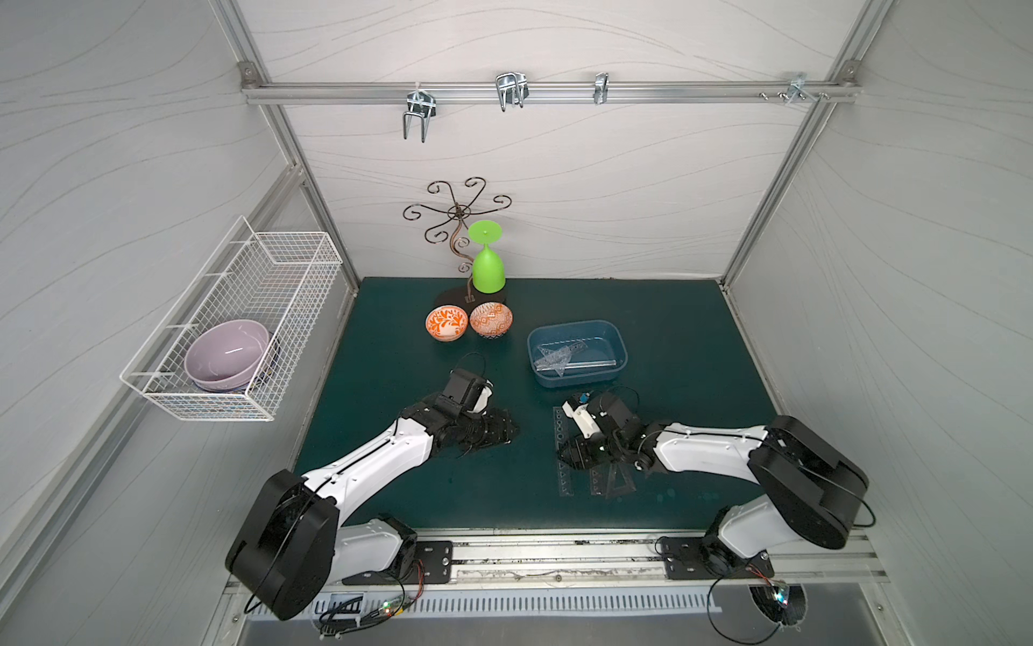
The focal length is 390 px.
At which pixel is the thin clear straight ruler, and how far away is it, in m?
(558, 365), 1.024 m
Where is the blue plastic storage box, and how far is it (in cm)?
(566, 353), 105.2 cm
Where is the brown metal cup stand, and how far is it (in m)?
(466, 295), 1.155 m
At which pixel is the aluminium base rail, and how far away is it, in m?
(601, 561), 0.768 m
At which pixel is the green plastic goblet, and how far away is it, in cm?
(488, 273), 94.0 cm
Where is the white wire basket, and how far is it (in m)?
(266, 294), 0.770 m
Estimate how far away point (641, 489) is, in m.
0.84
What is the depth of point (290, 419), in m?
0.94
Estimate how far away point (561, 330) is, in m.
1.07
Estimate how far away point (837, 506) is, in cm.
44.2
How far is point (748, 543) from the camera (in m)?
0.60
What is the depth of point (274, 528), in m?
0.45
